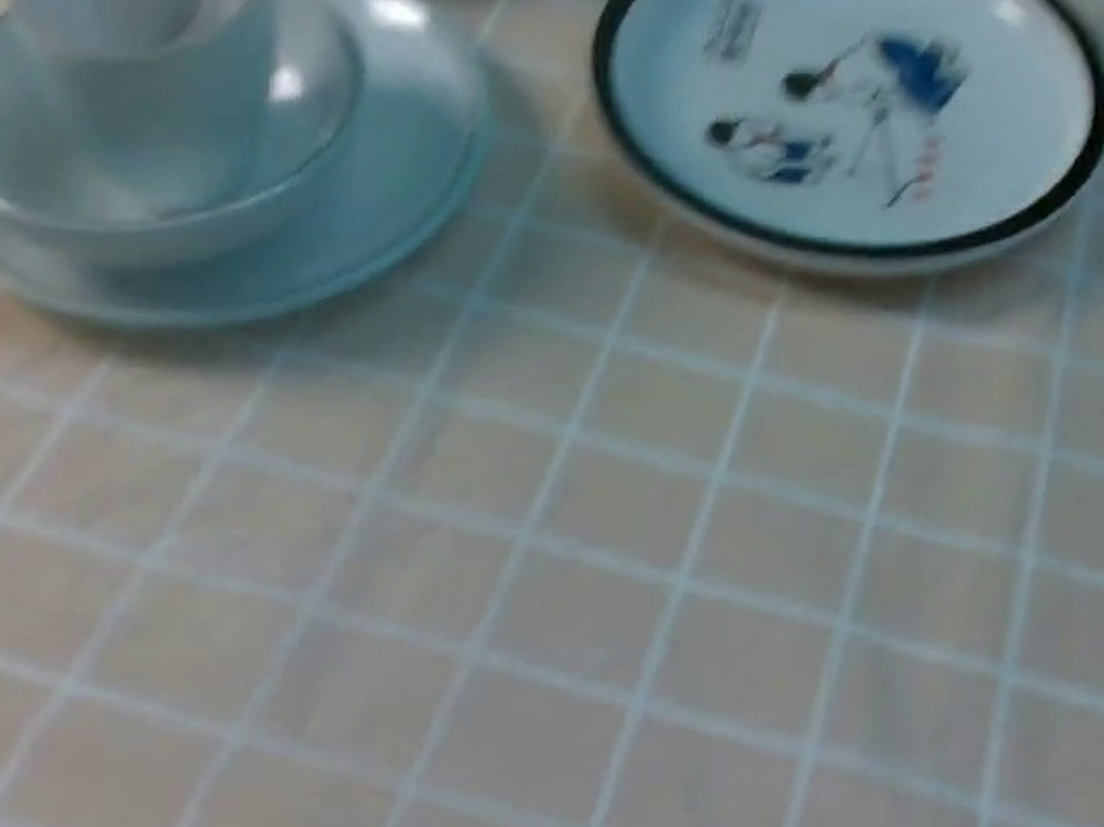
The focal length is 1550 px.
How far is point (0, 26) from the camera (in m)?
0.510
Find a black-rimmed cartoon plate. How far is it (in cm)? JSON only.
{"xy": [851, 82], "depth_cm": 57.8}
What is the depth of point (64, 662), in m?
0.408
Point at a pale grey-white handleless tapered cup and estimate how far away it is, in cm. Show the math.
Position in the image: (161, 96)
Opposite edges: (52, 103), (272, 9)
Size in the image = √((272 − 52)² + (103 − 9)²) = 239 px
Actual size ≈ 6.9 cm
Distance from the camera = focal length × actual size ÷ size in the image = 1550 × 6.9 ÷ 239 = 44.7 cm
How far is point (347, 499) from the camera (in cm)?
44.9
